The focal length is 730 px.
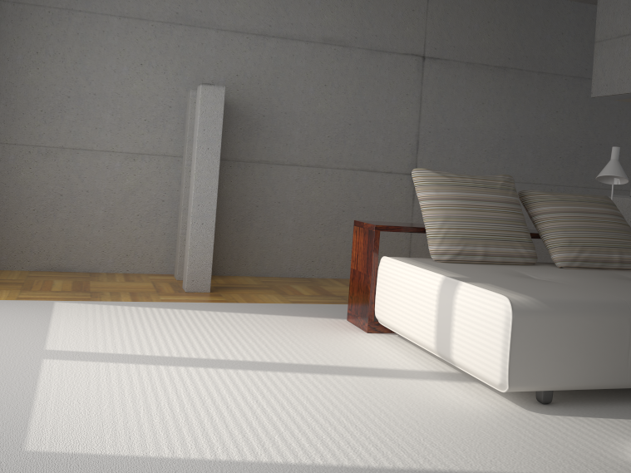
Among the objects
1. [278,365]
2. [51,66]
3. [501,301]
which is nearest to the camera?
[501,301]

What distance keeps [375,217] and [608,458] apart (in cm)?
466

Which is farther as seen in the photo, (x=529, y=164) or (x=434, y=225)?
(x=529, y=164)

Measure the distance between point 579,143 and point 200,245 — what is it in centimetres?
454

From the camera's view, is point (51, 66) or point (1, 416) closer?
point (1, 416)

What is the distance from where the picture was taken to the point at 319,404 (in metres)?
3.37

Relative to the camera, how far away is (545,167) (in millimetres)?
7980

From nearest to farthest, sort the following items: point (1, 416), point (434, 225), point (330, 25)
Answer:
point (1, 416) → point (434, 225) → point (330, 25)

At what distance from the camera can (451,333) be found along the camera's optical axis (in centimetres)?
387

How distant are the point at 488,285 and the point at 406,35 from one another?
424 centimetres

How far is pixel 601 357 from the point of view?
3.55 m

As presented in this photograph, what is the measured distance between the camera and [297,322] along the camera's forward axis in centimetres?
513

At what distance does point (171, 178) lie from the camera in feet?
22.3

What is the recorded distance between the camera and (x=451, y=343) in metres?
3.87

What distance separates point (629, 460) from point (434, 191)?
231 cm

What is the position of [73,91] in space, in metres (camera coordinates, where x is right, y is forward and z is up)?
(-2.14, 6.46, 1.28)

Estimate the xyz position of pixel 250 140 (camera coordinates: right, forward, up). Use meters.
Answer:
(-0.62, 6.98, 0.92)

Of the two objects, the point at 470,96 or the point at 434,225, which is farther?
the point at 470,96

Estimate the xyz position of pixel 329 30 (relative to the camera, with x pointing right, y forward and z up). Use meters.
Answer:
(0.14, 7.09, 2.03)

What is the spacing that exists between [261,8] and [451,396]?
4.55 meters

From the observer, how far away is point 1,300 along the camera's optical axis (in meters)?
5.16

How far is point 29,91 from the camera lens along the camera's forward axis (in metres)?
6.36

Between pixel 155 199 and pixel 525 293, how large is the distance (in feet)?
13.4
